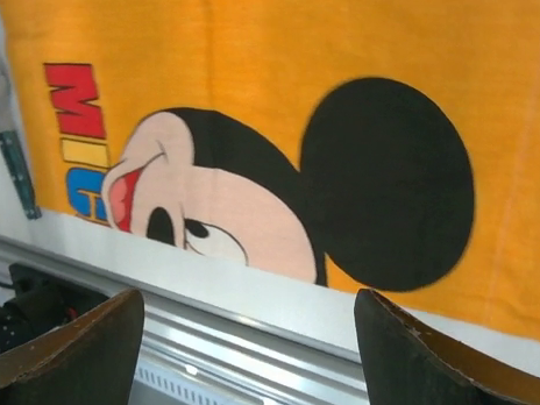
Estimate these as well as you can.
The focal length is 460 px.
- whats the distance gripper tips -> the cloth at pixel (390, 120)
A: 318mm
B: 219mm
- B: 219mm
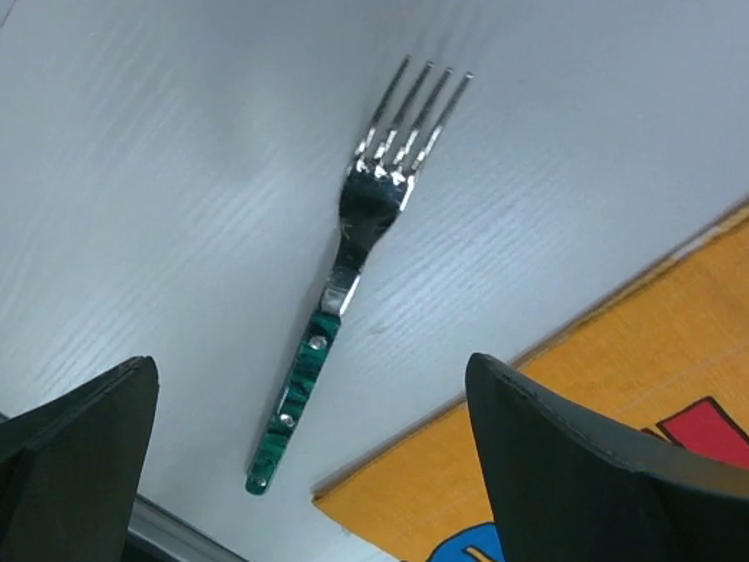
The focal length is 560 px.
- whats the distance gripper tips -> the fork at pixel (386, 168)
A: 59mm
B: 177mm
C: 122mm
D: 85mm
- D: 85mm
